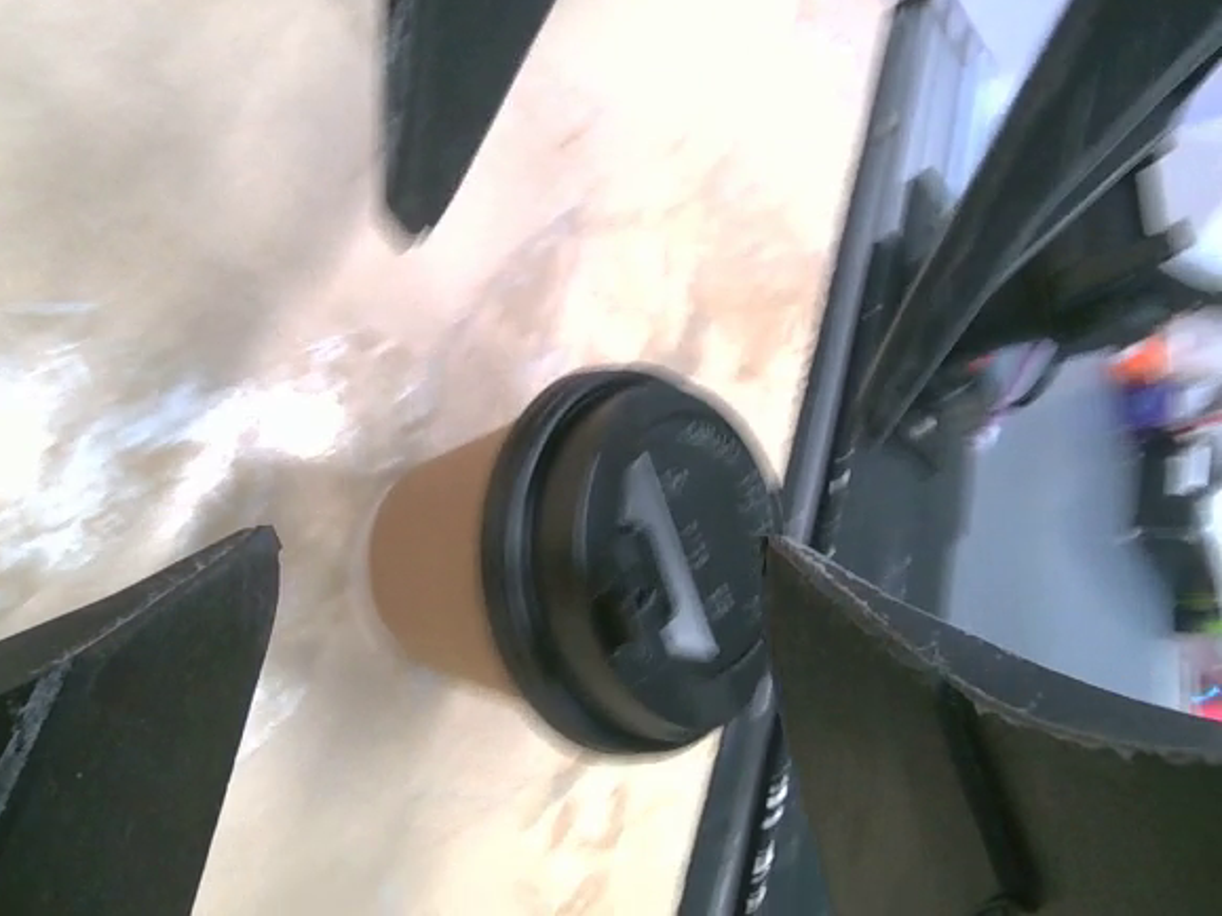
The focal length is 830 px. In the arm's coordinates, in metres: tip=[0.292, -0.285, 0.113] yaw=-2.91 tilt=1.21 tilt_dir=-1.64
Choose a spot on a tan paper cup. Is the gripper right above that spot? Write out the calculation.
Tan paper cup: at (431, 568)
Going straight down, the gripper lands at: (294, 580)
Offset right in the image ≈ 0.014 m
Offset up in the image ≈ 0.001 m
Image right, in the arm's axes = (cos(yaw), sin(yaw)) = (cos(-2.91), sin(-2.91)) = (-0.973, -0.230)
Image up, in the arm's axes = (-sin(yaw), cos(yaw)) = (0.230, -0.973)
Move = offset right × image right + offset up × image up = 0.014 × (-0.973, -0.230) + 0.001 × (0.230, -0.973) = (-0.013, -0.004) m
New position = tip + move = (0.292, -0.285) + (-0.013, -0.004) = (0.279, -0.289) m
Length of the move = √((-0.013)² + (-0.004)²) = 0.014 m
Lined up (within 0.02 m)? 0.014 < 0.02, so yes
